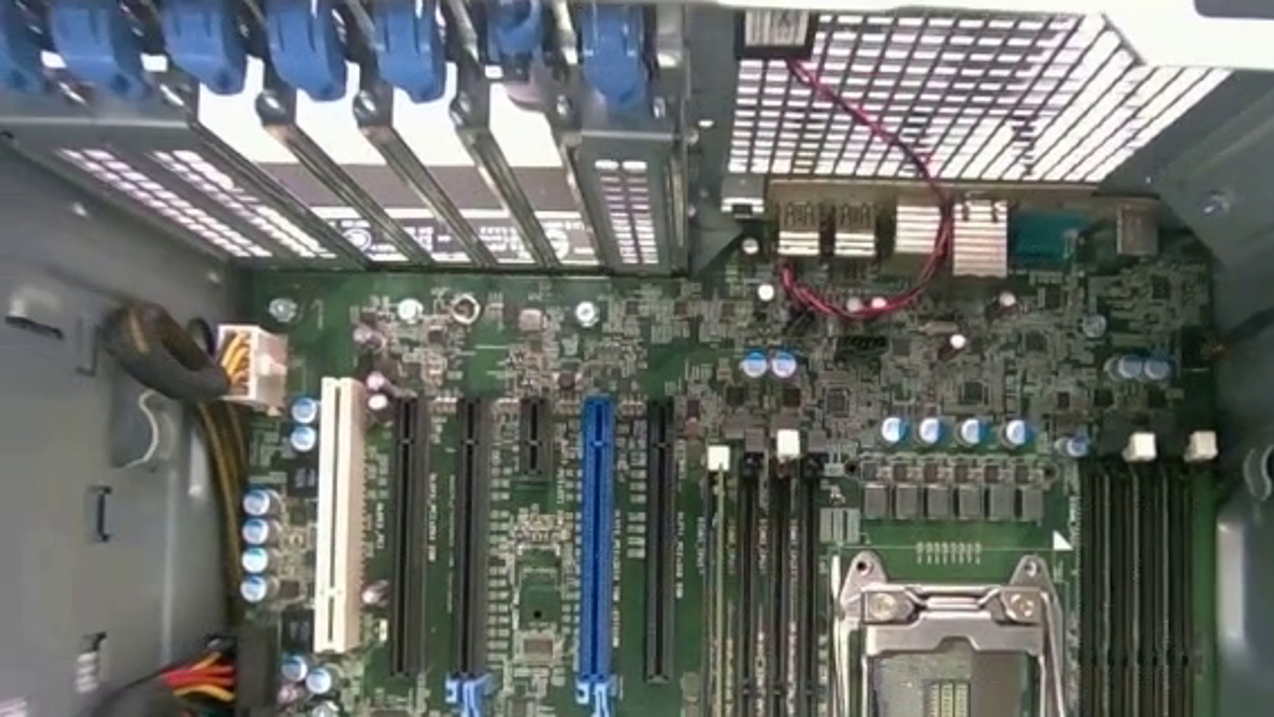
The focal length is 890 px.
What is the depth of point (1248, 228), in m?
0.234
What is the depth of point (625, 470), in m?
0.294
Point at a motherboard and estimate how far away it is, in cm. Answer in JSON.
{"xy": [621, 549], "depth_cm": 29.3}
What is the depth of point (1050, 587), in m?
0.294
